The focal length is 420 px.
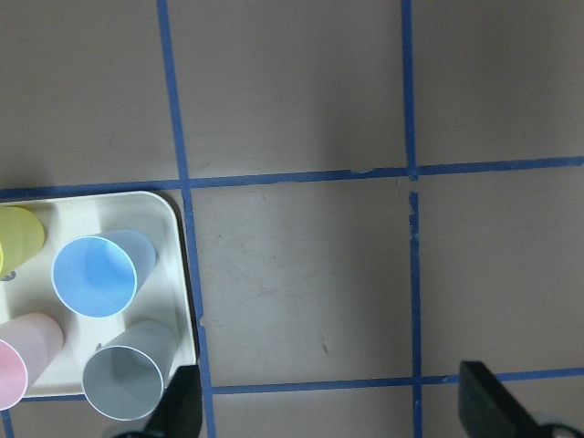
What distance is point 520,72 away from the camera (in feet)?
1.394

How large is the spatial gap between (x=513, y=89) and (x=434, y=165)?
0.351 ft

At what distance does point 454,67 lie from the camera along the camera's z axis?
424mm

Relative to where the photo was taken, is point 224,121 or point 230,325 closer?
point 224,121

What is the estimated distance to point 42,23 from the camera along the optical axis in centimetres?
41.9

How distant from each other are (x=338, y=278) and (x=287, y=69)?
0.741 ft

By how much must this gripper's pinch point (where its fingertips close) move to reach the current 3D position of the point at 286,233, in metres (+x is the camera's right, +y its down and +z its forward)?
(-0.022, -0.044, 0.295)

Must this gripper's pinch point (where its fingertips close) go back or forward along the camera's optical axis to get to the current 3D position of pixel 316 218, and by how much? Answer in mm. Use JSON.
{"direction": "forward", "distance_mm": 292}

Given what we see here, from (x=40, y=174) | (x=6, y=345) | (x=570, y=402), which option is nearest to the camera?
(x=6, y=345)

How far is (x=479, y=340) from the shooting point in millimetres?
476

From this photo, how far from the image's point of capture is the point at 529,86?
0.427m

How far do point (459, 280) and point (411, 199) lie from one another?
0.106 metres

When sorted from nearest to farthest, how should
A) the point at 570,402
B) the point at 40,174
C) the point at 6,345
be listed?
1. the point at 6,345
2. the point at 40,174
3. the point at 570,402

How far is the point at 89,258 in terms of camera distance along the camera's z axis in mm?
429

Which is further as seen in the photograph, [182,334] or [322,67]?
[182,334]

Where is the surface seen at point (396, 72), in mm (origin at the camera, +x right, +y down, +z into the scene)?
(103, -149, 426)

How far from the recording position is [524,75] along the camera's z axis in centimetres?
42.5

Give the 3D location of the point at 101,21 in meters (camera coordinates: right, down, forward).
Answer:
(-0.191, -0.198, 0.419)

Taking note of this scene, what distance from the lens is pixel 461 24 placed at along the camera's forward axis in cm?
41.7

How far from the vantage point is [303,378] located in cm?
48.6

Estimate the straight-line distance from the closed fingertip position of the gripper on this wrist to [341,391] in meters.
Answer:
0.359

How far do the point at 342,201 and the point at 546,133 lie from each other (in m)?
0.220

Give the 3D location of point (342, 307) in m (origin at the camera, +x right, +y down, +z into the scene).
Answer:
(0.053, 0.097, 0.470)

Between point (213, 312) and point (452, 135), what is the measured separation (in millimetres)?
318

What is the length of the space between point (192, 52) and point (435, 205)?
295 millimetres

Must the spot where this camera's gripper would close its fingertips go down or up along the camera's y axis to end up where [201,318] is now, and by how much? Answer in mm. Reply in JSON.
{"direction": "down", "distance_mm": 53}

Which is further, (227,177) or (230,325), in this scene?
(230,325)
